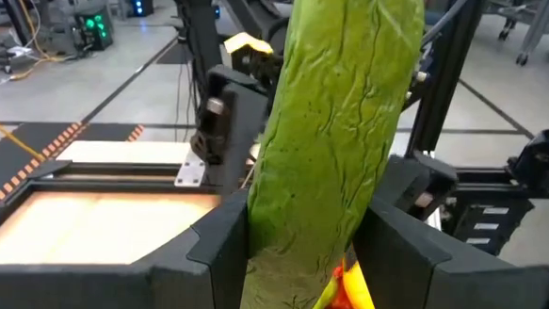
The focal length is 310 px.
Need depth of the spot at pixel (300,232) from the camera. -> 0.09 metres.
how far between the spot at pixel (495,155) and the spot at pixel (347,232) -> 2.60 metres.
Check whether the spot at pixel (319,89) lies at a greater depth than the spot at pixel (120,52). True or false? -> False.
How far is it from the spot at pixel (319,89) over to the spot at pixel (300,232)? -> 0.04 metres.
The spot at pixel (450,157) and the spot at pixel (25,161): distance? -> 2.94 metres.
Answer this for the image: the spot at pixel (450,157) closer to the camera than the spot at pixel (347,232)? True or false? -> False.
How far does the camera sit from the spot at pixel (495,155)? -> 2.17 metres.
What's the distance to the spot at pixel (25,161) from the camera position? -> 2.04 metres.
